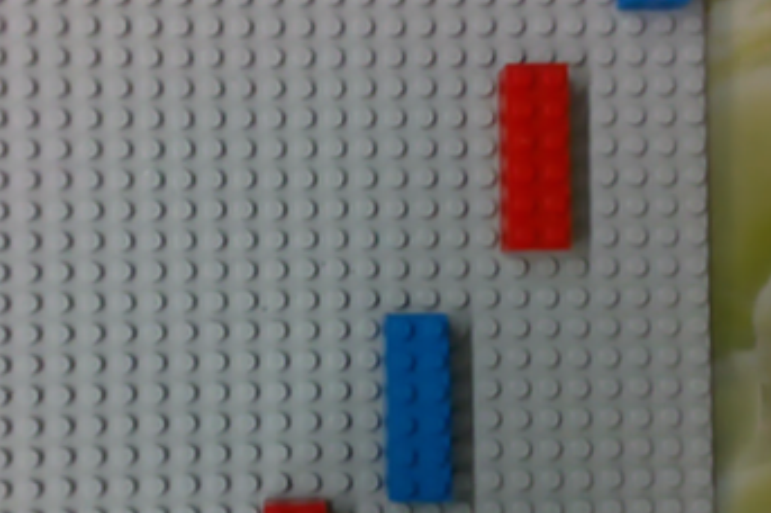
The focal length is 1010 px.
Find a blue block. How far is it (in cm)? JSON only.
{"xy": [419, 331], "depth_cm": 25.6}
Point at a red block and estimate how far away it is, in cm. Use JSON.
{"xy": [533, 79], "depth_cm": 25.6}
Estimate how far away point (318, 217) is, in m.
0.264
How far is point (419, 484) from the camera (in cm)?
25.4
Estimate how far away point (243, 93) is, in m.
0.262
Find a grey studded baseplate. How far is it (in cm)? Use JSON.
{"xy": [43, 165], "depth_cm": 26.1}
